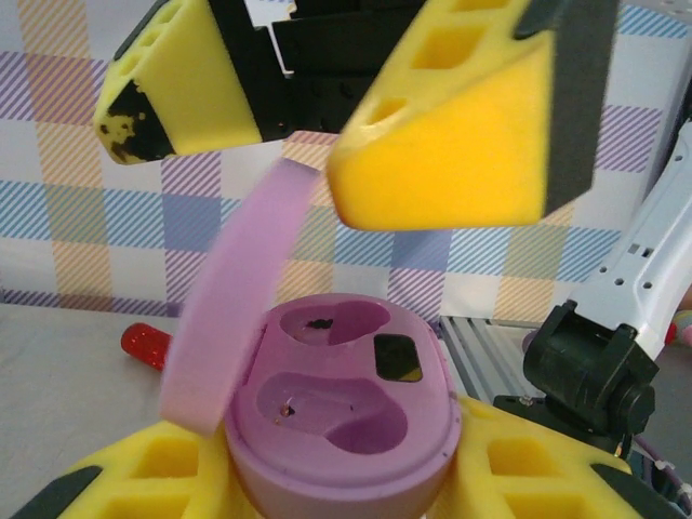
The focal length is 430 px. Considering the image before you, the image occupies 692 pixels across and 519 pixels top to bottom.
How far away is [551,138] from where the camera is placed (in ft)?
0.22

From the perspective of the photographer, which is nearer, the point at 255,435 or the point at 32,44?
the point at 255,435

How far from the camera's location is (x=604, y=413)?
0.31 meters

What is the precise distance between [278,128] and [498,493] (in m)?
0.16

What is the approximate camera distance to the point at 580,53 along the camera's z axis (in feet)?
0.21

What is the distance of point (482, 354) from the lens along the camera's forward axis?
57.9 centimetres

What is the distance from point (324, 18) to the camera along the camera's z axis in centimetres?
14.7

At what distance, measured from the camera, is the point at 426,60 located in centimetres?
7.1

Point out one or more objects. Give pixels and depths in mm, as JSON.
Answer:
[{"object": "lilac charging case", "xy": [346, 411], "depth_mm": 71}]

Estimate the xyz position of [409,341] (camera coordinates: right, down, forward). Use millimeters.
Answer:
(14, 16, 83)

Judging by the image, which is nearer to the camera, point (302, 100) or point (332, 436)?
point (332, 436)

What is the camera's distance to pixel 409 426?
0.06 metres

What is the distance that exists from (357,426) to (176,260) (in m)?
0.65

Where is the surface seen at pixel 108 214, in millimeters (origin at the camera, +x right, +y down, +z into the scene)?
(-350, -70, 639)

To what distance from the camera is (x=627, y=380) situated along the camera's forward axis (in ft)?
1.01

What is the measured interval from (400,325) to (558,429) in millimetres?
348

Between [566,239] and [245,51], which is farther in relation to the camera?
[566,239]

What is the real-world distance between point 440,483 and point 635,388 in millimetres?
320
